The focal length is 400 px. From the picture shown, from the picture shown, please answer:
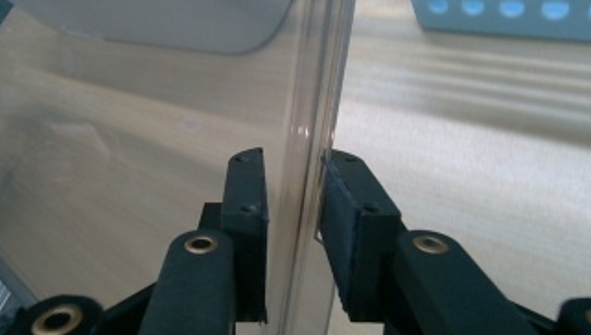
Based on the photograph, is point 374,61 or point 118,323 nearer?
point 118,323

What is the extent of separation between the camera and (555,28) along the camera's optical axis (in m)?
0.17

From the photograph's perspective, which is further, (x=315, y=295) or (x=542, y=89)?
(x=542, y=89)

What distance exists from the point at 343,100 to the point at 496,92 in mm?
70

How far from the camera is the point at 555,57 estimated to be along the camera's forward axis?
0.18m

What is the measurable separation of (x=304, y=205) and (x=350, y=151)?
0.11 meters

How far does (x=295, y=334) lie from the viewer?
113mm

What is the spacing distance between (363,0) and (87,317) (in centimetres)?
22.8

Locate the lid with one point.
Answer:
(124,150)

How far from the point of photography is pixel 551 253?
0.504 ft

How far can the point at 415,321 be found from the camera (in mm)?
67

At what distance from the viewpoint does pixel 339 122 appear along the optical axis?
0.692ft

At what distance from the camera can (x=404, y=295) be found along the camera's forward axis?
0.07m

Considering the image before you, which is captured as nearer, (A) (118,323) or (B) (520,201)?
(A) (118,323)

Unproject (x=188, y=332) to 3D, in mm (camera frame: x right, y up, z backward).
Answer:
(-14, -22, -53)

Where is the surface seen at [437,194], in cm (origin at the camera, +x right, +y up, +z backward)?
(6.0, -1.1, -17.7)

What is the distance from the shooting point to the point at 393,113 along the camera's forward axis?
0.658 ft

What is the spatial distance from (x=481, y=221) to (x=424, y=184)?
0.03 meters
